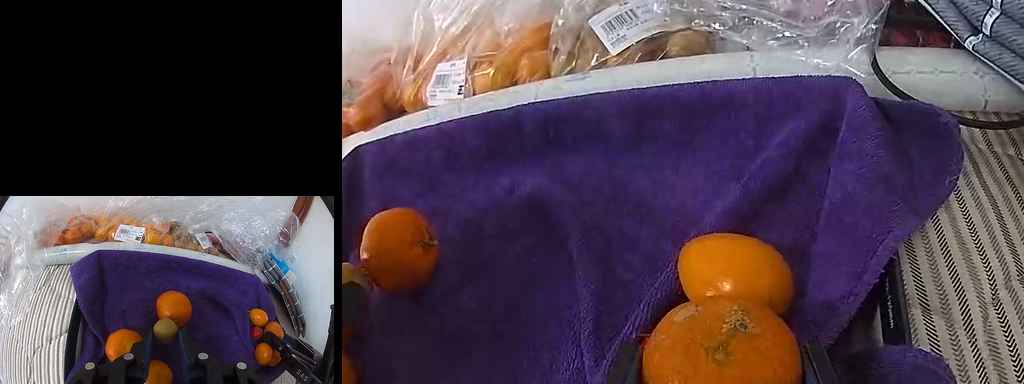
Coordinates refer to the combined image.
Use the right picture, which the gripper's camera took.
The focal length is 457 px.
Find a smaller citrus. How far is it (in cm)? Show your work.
Location: (735, 274)
Edges: (677, 262), (794, 280)
Span in the image = √((794 − 677)² + (280 − 262)²) = 118 px
Actual span ≈ 3.9 cm
Depth = focal length × actual span / span in the image = 457 × 3.9 / 118 = 15.1 cm
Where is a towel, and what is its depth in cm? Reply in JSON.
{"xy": [580, 180], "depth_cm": 21.3}
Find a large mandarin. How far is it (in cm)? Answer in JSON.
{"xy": [722, 375], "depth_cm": 10.0}
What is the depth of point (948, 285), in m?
0.161
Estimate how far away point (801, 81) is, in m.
0.190
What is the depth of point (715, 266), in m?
0.144
